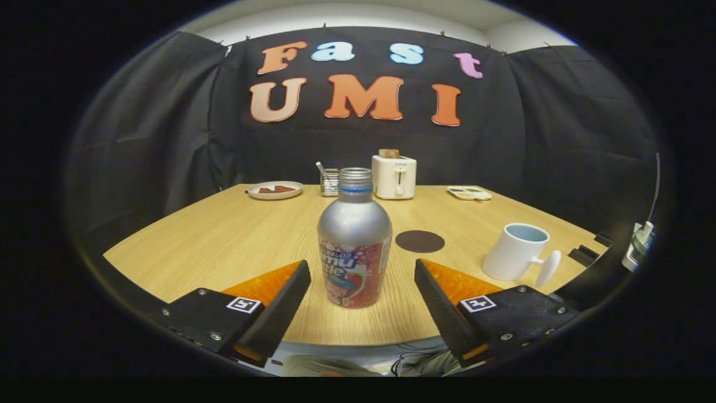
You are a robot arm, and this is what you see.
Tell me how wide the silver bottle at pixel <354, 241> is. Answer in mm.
About 63 millimetres, judging by the image.
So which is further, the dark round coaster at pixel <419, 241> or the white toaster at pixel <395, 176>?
The white toaster is the more distant one.
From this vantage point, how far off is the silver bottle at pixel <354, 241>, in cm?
The camera is 16 centimetres from the silver bottle at pixel <354, 241>.
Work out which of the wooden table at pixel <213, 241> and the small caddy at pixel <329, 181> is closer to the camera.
The wooden table is closest.
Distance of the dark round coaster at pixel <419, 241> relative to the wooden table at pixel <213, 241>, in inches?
Roughly 16 inches.
